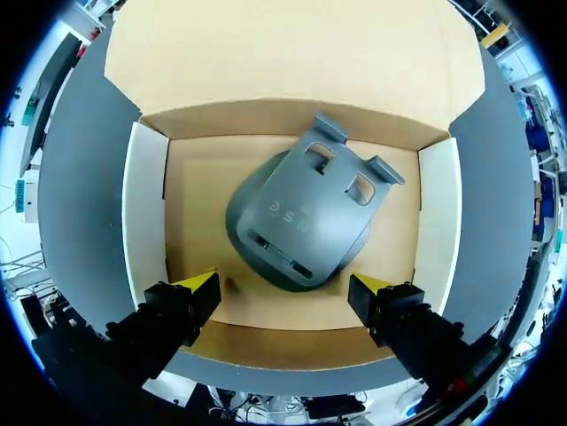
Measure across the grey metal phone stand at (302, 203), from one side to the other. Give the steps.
Physical size ≈ 7.9 cm
Opposite edges: (259, 168), (360, 249)
Apparent size = √((360 − 259)² + (249 − 168)²) = 129 px
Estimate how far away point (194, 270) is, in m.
0.112
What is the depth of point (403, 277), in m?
0.109
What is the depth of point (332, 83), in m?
0.067
